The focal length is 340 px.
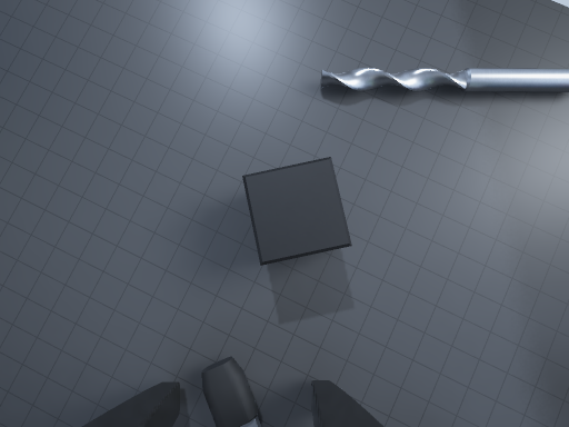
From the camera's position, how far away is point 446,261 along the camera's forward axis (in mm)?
126

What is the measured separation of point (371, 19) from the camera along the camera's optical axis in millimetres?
137

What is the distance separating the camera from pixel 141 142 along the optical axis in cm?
13.3

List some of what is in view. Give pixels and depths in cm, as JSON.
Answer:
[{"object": "cube", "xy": [296, 210], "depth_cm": 10.1}, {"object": "plug", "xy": [229, 395], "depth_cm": 11.3}]

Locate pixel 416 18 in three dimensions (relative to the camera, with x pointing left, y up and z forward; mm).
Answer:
(-53, 79, 137)

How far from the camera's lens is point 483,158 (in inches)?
5.12

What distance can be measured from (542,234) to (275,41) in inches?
5.01

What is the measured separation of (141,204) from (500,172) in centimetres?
13.8

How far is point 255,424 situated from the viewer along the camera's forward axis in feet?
0.375

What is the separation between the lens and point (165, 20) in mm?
139

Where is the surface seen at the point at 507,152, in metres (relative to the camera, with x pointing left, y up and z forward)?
(-0.086, 0.023, 0.130)

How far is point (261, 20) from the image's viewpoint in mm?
138

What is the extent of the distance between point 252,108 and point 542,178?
0.115 meters

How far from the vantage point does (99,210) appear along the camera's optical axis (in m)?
0.131

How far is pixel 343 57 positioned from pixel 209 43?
0.179 feet
